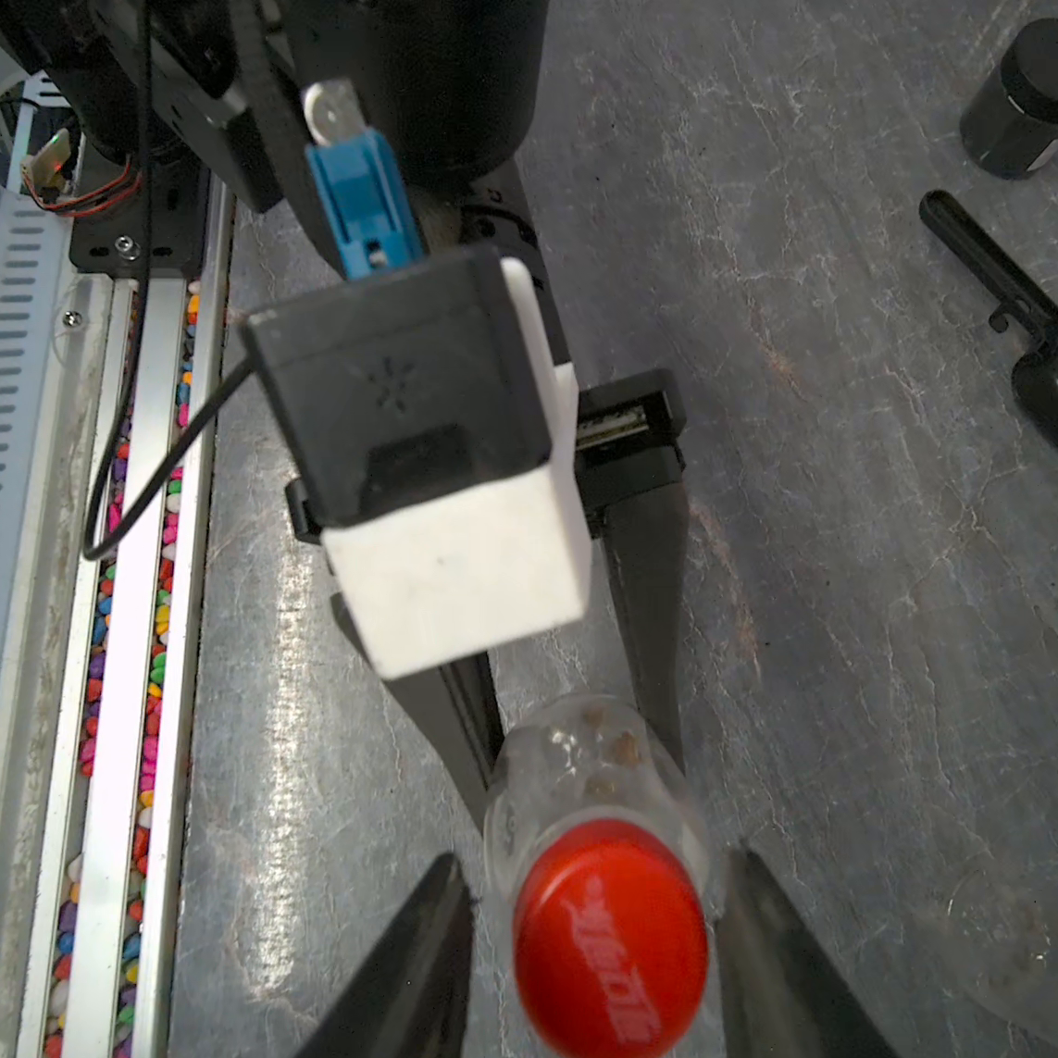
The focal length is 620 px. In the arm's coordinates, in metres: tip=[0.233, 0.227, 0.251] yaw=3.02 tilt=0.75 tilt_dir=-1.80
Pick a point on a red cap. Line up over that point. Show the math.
Red cap: pixel (610, 943)
Spot straight below the gripper: (595, 895)
Error right in the image ≈ 0.002 m
Error up in the image ≈ -0.006 m
Image right, in the arm's axes = (cos(yaw), sin(yaw)) = (cos(3.02), sin(3.02)) = (-0.993, 0.121)
Image up, in the arm's axes = (-sin(yaw), cos(yaw)) = (-0.121, -0.993)
Move = error right · image right + error up · image up = 0.002 · (-0.993, 0.121) + (-0.006) · (-0.121, -0.993) = (-0.001, 0.006) m
Target = tip + move = (0.233, 0.227) + (-0.001, 0.006) = (0.232, 0.233) m
Length of the move = √((-0.001)² + 0.006²) = 0.006 m
Lined up before moving (within 0.02 m)? 0.006 < 0.02, so yes
